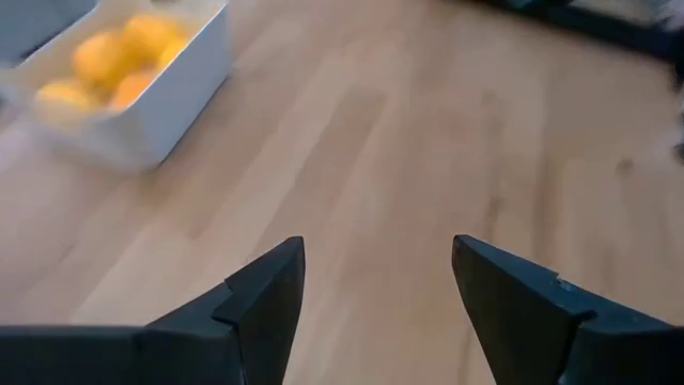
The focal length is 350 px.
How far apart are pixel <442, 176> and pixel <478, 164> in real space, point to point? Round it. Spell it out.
Five centimetres.
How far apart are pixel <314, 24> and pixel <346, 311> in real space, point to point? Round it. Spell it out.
Forty centimetres.
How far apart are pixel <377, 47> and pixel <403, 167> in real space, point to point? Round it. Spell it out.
Twenty centimetres.
